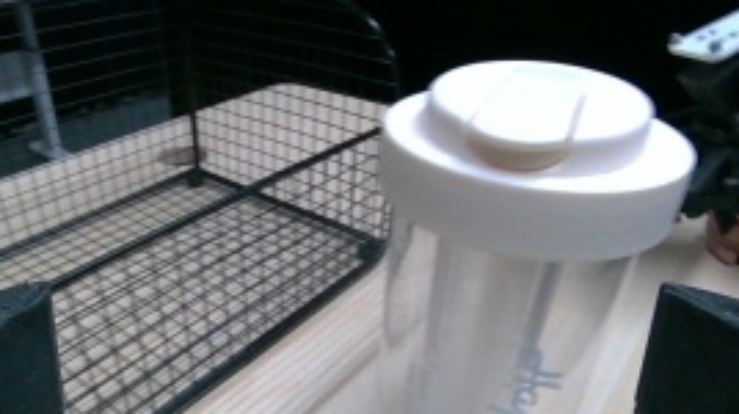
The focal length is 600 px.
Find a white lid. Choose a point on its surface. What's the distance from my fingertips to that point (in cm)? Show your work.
Where the fingertips would meet: at (349, 296), depth ≈ 11.2 cm
White lid: at (536, 166), depth ≈ 14.2 cm
Forward = object depth - fingertip depth = 14.2 - 11.2 = 3.0 cm
Right of the fingertips ≈ 4.7 cm
Down from the fingertips ≈ -2.9 cm
Straight-line distance = √(forward² + right² + down²) = √(3.0² + 4.7² + (-2.9)²) = 6.3 cm
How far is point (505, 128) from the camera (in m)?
0.143
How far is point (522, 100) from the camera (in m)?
0.160
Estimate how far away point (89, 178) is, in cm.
53.3
